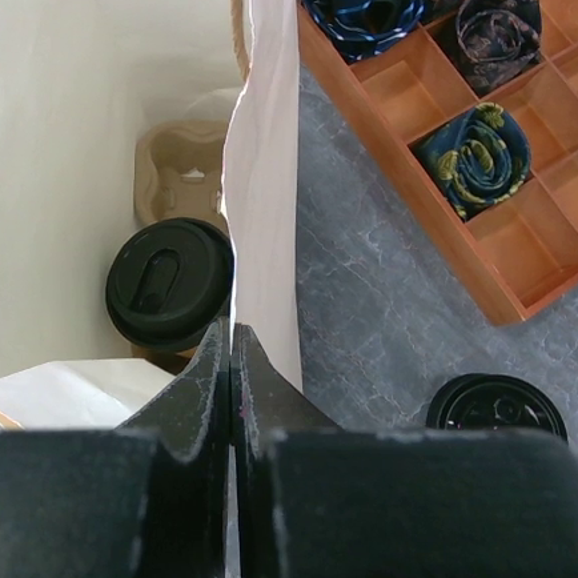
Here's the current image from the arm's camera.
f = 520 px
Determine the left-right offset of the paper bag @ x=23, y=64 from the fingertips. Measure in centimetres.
Roughly 10.7 centimetres left for the paper bag @ x=23, y=64.

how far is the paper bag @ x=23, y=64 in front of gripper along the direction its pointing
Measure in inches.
6.7 inches along the approach axis.

